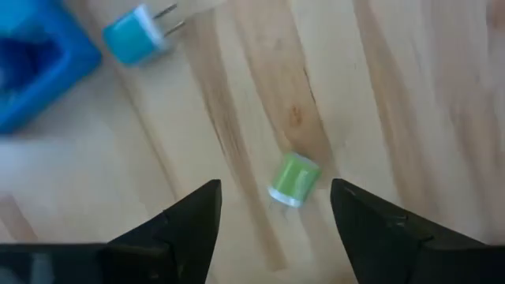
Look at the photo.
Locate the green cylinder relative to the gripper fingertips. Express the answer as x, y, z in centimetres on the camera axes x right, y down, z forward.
(2.1, 0.9, 9.2)

